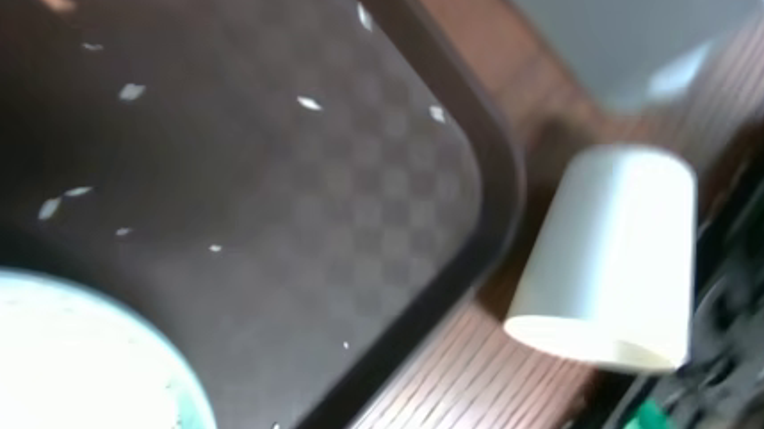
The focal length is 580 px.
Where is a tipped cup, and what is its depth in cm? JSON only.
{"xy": [606, 257], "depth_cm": 22.3}
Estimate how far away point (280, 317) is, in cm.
22.5
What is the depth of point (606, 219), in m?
0.230
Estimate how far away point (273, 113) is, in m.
0.219
